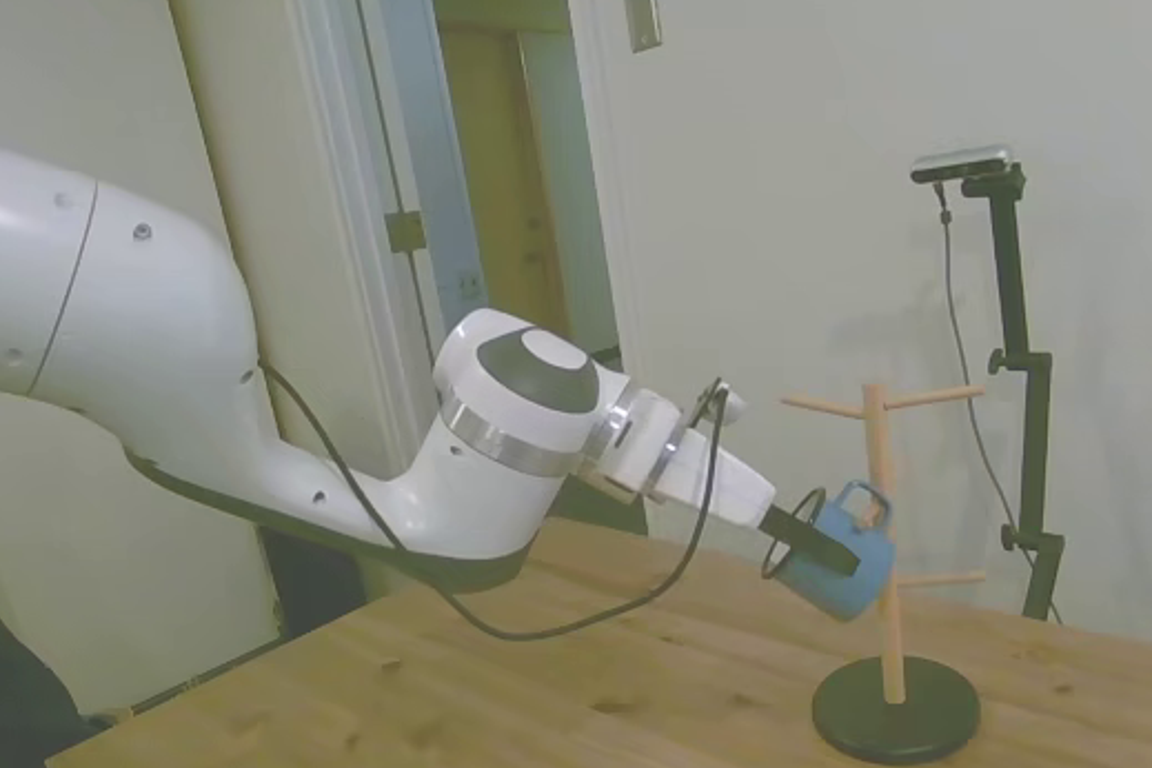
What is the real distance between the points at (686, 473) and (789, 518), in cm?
12.0
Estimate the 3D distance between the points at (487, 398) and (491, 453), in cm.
3.5
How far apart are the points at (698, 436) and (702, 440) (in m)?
0.004
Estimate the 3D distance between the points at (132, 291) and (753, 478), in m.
0.365
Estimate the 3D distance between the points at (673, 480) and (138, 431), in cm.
30.7
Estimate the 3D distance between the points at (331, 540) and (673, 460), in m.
0.220
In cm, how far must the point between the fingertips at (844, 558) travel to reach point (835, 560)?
1.3
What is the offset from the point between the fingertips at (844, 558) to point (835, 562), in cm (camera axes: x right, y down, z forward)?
-0.9, 0.2, -0.9
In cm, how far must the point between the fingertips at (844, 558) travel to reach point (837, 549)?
1.4
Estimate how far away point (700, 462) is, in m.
0.586
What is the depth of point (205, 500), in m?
0.480
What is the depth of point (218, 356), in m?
0.429
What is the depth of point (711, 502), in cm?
58.3
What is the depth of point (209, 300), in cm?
42.2
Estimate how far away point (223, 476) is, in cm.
47.1
